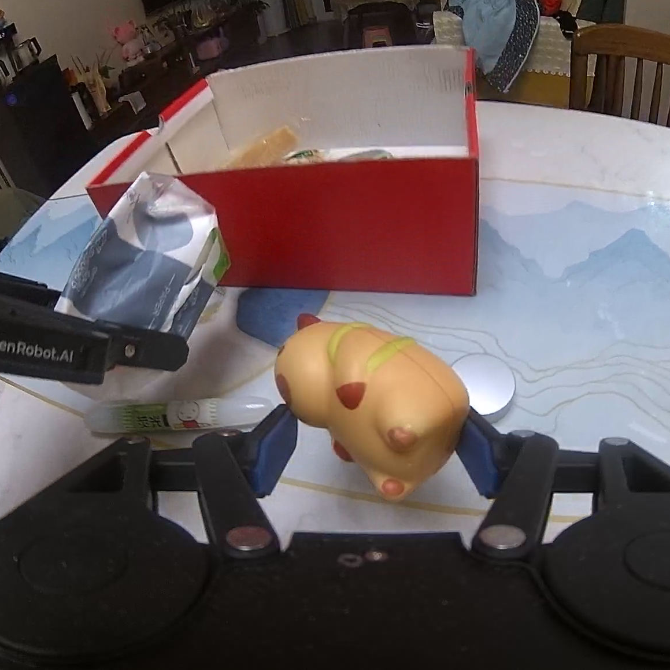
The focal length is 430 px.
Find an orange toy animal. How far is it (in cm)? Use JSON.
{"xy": [372, 389], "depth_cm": 11.8}
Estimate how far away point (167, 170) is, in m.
0.352
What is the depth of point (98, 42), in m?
2.090
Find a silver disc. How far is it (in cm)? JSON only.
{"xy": [487, 386], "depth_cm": 22.9}
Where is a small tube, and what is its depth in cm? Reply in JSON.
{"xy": [178, 414], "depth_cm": 23.5}
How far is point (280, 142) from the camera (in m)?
0.372
